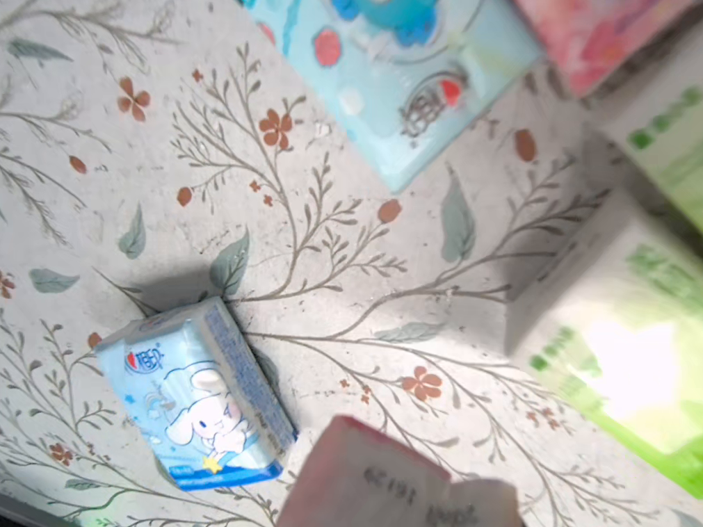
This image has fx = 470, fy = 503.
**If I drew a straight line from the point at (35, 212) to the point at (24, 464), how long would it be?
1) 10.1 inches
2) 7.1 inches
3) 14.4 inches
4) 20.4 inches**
2

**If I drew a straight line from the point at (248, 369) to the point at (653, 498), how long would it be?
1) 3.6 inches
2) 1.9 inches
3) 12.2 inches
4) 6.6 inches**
4

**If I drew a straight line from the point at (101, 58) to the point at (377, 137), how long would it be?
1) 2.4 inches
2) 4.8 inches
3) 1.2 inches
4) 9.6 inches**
2

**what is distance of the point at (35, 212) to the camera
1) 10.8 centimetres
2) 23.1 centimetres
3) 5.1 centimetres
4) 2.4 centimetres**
2

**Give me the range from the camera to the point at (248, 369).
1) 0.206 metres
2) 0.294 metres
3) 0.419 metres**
1

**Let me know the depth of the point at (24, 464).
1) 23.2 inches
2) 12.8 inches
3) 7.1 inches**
2

